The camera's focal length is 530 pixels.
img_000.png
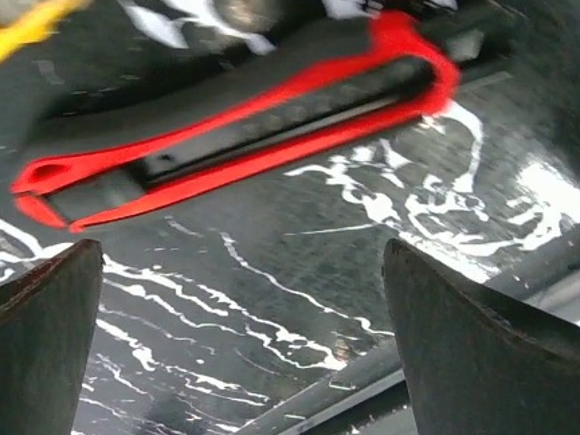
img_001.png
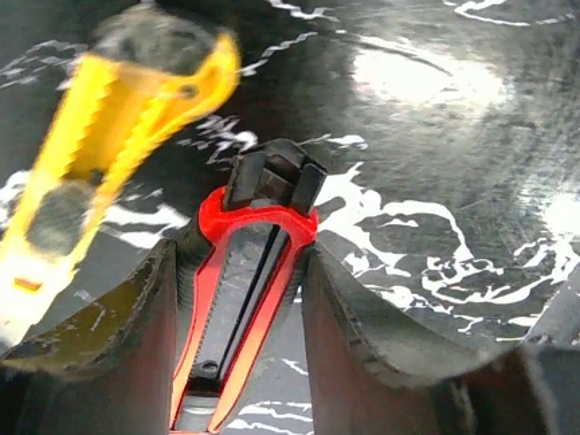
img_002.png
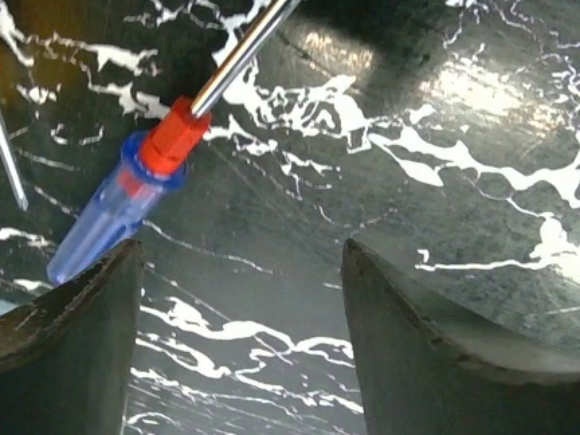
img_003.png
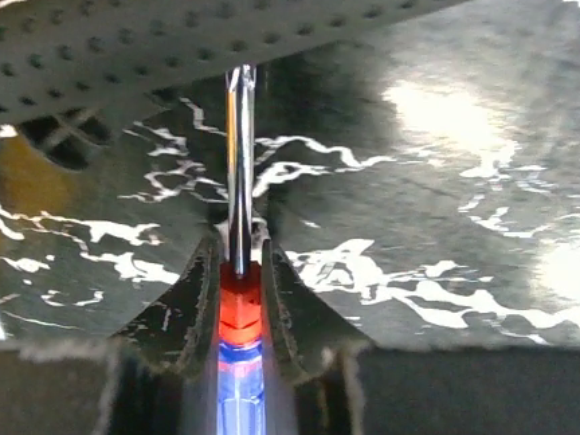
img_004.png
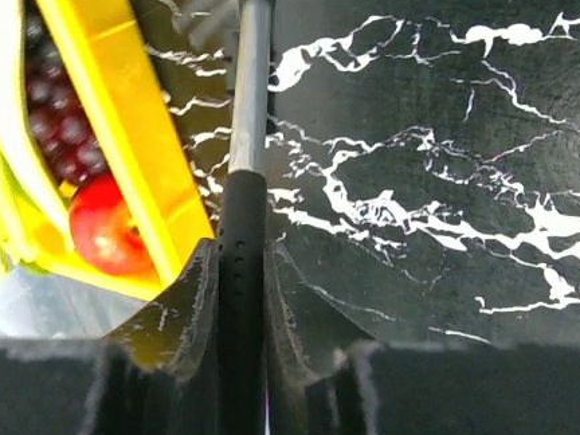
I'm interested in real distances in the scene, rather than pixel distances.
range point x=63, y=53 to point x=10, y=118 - 7.0 cm.
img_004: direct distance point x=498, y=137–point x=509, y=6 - 5.9 cm.
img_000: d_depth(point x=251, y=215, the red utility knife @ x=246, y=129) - 4.2 cm.
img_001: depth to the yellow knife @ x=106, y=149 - 13.2 cm.
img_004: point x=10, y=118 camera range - 31.1 cm.
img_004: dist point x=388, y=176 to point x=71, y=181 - 23.1 cm.
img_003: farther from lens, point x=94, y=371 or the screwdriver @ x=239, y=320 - The screwdriver @ x=239, y=320.
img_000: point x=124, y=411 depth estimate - 32.0 cm.
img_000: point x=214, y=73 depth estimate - 14.5 cm.
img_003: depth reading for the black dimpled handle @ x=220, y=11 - 7.6 cm.
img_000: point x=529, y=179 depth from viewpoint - 16.2 cm.
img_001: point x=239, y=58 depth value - 12.5 cm.
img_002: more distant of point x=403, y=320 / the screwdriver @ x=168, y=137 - The screwdriver @ x=168, y=137.
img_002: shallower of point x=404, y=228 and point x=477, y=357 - Point x=477, y=357.
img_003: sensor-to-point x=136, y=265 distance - 16.4 cm.
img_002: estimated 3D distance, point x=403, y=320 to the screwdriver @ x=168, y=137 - 9.7 cm.
